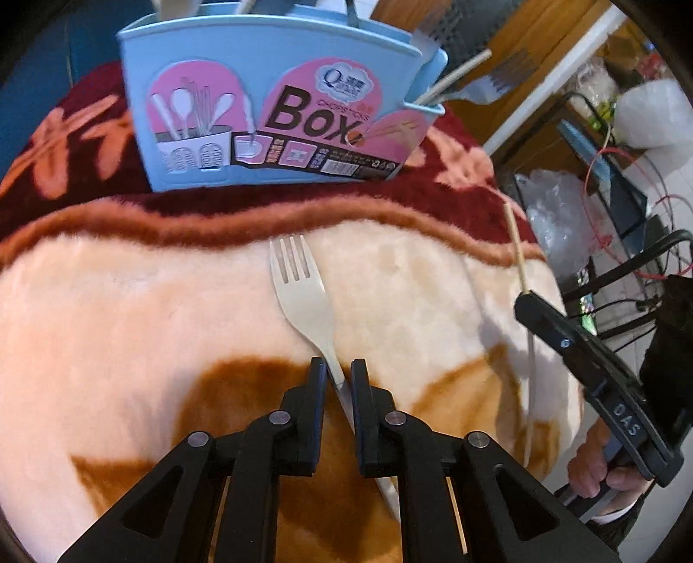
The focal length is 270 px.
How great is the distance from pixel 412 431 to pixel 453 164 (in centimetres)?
28.3

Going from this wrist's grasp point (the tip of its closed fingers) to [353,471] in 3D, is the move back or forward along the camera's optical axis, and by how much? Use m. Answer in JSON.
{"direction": "back", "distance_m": 0.019}

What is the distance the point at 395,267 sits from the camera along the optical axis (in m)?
0.161

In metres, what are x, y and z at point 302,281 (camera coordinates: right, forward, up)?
(-0.020, 0.137, 0.008)

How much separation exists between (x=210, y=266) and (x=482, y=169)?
1.050 feet

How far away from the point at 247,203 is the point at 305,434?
127 mm

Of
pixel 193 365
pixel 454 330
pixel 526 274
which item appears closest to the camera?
pixel 193 365

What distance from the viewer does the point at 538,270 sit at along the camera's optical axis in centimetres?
22.7

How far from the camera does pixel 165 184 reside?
129mm

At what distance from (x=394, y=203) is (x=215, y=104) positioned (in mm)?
136

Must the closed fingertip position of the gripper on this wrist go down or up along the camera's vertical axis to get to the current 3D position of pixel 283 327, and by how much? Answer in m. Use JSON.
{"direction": "up", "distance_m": 0.020}

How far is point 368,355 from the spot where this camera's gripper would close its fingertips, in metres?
0.016

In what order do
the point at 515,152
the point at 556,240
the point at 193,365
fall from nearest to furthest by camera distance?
the point at 193,365, the point at 556,240, the point at 515,152

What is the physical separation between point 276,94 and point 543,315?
18.1cm

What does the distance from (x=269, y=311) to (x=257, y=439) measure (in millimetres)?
70

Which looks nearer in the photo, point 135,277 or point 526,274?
point 135,277

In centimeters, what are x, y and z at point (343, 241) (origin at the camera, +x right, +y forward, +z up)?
(0.1, 15.5, 3.3)

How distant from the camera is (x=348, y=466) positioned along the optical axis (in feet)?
0.368

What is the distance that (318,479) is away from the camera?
0.106 m

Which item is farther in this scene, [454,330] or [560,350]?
[454,330]

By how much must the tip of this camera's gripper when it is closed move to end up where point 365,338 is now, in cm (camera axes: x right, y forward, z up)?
(1.3, 0.9, 1.3)

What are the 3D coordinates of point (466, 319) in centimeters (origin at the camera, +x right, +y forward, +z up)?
(8.6, 16.8, -1.6)

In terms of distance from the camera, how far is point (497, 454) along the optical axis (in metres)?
0.056

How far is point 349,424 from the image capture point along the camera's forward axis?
0.119m

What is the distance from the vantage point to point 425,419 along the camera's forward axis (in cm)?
13.3

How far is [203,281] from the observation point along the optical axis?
12.0 centimetres

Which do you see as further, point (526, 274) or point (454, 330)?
point (526, 274)
